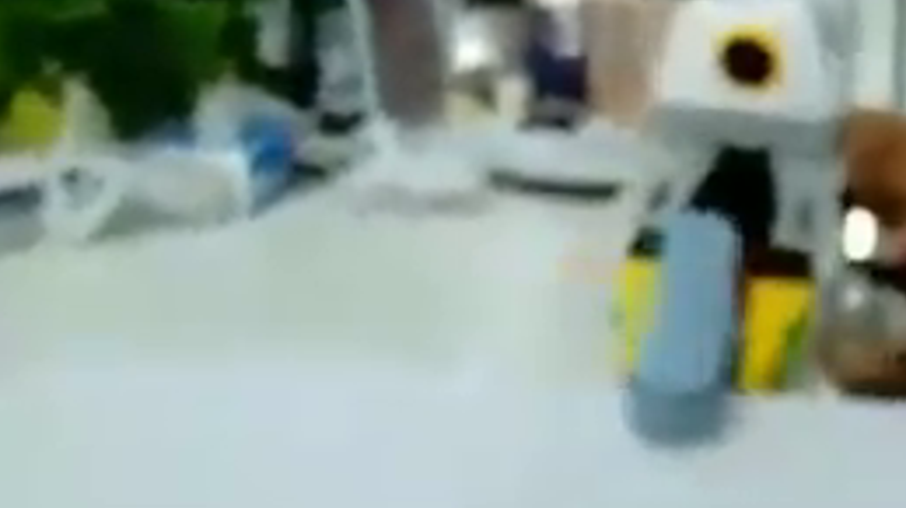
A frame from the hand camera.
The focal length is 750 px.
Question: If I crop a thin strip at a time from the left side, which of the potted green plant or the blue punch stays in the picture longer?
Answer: the blue punch

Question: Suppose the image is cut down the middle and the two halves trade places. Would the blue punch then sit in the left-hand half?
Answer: yes

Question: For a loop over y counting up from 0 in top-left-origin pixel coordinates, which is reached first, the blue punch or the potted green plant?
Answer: the potted green plant

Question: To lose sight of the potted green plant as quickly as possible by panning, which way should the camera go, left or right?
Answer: right

